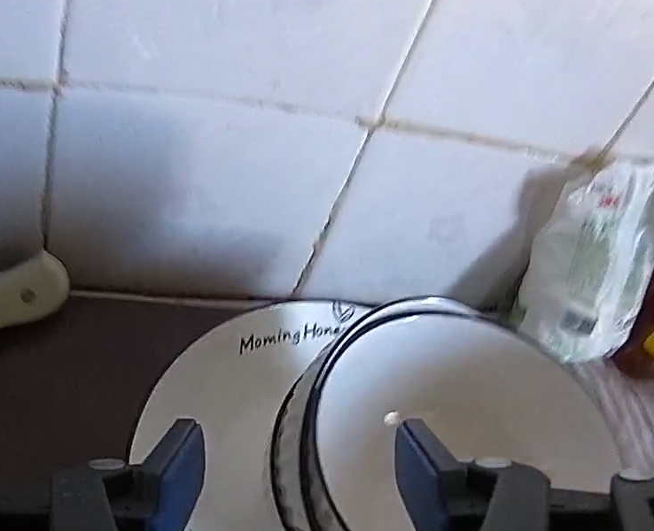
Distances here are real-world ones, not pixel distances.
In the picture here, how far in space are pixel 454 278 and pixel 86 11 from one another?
283mm

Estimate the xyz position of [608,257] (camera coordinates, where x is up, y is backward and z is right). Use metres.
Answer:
(0.005, -0.379, 0.172)

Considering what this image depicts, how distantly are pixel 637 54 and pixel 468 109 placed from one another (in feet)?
0.34

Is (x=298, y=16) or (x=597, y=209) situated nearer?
(x=298, y=16)

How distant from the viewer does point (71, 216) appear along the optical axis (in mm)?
320

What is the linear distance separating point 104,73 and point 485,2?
17.2 cm

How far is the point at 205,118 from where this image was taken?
296 millimetres

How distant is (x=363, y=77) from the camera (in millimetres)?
297

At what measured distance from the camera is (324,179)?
0.34 metres

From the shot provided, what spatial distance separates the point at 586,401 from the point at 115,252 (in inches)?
9.74

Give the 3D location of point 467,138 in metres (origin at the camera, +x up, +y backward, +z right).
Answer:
(0.067, -0.341, 0.075)

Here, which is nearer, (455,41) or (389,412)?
(389,412)

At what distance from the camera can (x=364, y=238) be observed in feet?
1.25

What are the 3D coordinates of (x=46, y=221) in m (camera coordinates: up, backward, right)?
(0.023, -0.318, -0.144)

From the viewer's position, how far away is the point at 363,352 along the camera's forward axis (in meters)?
0.23

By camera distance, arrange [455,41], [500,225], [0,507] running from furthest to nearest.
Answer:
[500,225] > [455,41] > [0,507]

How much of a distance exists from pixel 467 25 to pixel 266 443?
21.5 centimetres

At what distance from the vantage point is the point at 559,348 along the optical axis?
0.41 meters

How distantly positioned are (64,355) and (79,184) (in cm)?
8.7

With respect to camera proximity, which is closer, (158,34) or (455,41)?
(158,34)

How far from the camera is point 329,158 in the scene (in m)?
0.33

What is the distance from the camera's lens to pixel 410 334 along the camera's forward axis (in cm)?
23.9

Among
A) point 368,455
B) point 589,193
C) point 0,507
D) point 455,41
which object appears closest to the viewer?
point 0,507
